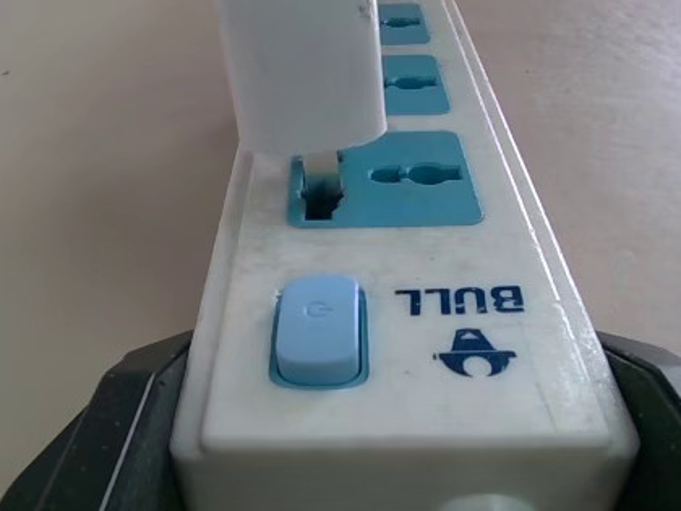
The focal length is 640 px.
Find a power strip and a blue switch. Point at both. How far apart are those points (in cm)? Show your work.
Power strip: at (451, 352), depth ≈ 8.6 cm
Blue switch: at (318, 333), depth ≈ 8.5 cm
Offset across the image ≈ 1.8 cm
Depth offset = 8.6 - 8.5 = 0.1 cm
Total distance = sqrt(offset across the image^2 + depth offset^2) = sqrt(1.8^2 + 0.1^2) = 1.8 cm
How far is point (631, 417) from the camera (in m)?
0.079
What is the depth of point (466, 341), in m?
0.087
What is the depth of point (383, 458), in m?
0.077
